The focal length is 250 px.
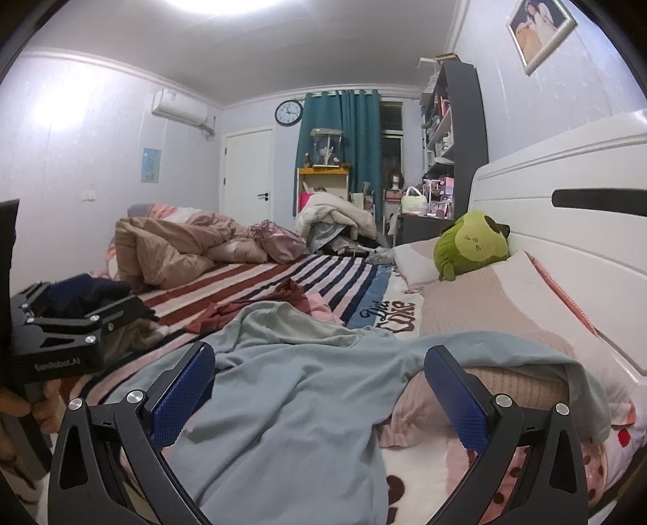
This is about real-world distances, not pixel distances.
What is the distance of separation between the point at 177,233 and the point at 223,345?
657mm

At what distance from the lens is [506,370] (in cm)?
24.5

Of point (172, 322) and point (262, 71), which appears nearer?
point (172, 322)

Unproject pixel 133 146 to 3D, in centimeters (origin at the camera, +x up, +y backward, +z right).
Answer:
(140.3, -189.7, -202.1)

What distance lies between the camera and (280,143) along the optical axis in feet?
10.339

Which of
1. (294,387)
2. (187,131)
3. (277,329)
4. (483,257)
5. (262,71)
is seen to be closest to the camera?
(294,387)

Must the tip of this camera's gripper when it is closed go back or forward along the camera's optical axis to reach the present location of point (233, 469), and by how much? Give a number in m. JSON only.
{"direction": "forward", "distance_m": 0.082}

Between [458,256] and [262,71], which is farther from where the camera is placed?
[262,71]

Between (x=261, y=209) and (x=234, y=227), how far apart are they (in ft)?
7.396

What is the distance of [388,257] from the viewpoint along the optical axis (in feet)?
4.274

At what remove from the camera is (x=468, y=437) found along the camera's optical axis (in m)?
0.067

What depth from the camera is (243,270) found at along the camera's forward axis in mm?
1137

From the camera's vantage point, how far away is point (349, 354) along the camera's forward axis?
432 mm

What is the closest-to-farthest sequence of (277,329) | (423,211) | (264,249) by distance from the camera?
(277,329) → (264,249) → (423,211)

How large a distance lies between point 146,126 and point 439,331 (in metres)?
3.257

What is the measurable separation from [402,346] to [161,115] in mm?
3392

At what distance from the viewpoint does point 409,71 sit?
2.106 meters

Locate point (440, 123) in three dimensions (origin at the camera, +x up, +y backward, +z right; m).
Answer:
(1.210, -1.549, 0.985)

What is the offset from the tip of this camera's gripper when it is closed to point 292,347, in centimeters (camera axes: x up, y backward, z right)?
(-10.4, -33.5, -4.9)

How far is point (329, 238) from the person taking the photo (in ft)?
6.656

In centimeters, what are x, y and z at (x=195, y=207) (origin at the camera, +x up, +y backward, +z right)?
(94.5, -311.2, -171.4)

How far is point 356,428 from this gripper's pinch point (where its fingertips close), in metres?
0.211

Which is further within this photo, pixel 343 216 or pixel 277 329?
pixel 343 216

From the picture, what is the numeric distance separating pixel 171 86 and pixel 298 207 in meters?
2.488

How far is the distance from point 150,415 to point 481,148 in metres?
1.856

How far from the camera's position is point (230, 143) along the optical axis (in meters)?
3.328

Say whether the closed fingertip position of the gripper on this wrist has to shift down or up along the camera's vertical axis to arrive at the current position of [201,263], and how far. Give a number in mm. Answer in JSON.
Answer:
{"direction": "up", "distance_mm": 84}
